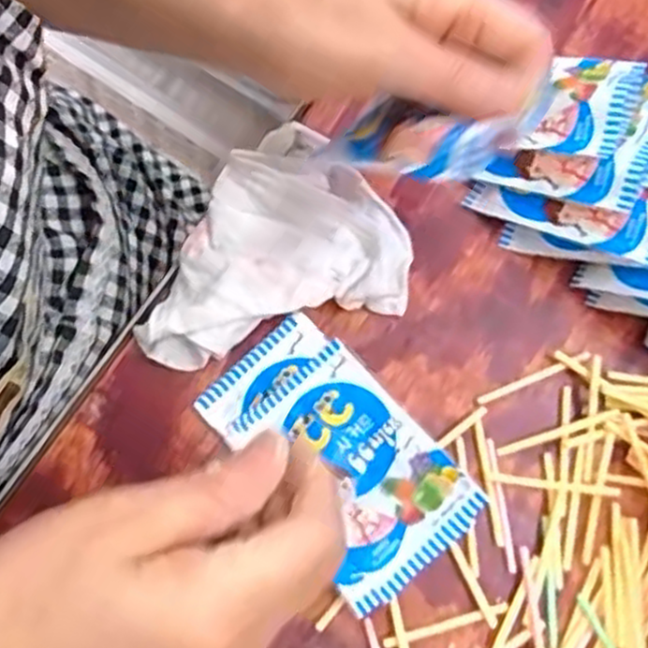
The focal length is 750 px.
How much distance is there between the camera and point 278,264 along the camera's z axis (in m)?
0.37

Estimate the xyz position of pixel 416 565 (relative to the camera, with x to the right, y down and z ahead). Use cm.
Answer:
(4.1, 10.8, 35.9)

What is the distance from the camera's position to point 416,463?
372mm

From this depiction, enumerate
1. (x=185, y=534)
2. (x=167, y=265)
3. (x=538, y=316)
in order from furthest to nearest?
(x=167, y=265), (x=538, y=316), (x=185, y=534)

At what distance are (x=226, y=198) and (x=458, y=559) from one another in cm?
20.8

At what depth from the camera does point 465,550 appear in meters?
0.37

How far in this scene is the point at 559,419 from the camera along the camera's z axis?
0.39 m

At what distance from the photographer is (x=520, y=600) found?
36.8cm

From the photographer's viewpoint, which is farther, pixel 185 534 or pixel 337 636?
pixel 337 636

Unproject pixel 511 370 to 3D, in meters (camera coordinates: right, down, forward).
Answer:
(0.095, 0.022, 0.398)

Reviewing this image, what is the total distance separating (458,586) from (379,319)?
0.433 ft

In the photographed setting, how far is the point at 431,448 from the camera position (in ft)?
1.22

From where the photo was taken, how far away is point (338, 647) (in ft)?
1.18

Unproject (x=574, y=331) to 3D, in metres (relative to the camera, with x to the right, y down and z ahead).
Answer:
(0.130, 0.002, 0.406)

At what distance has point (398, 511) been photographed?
1.204 feet

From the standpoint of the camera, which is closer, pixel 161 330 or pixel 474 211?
pixel 161 330

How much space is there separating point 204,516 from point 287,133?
216 mm

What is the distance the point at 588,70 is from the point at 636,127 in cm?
3.8

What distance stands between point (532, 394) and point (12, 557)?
26.4 cm

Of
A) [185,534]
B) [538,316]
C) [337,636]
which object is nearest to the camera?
[185,534]

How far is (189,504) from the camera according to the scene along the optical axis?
0.780ft
